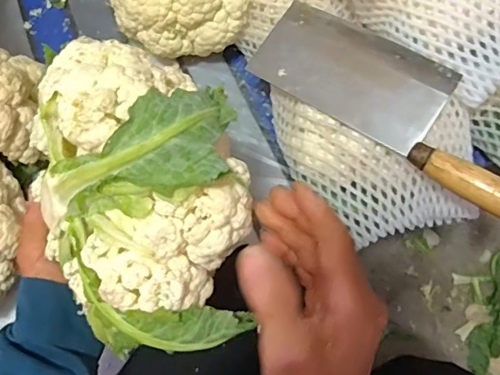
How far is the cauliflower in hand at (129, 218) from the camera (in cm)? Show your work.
Edges: (125, 43), (125, 359)
Physical size ≈ 20.4 cm
Apparent size = 359 - 43 = 316 px
Focal length ≈ 490 px
Distance from the camera = focal length · physical size / apparent size = 490 · 20.4 / 316 = 31.6 cm
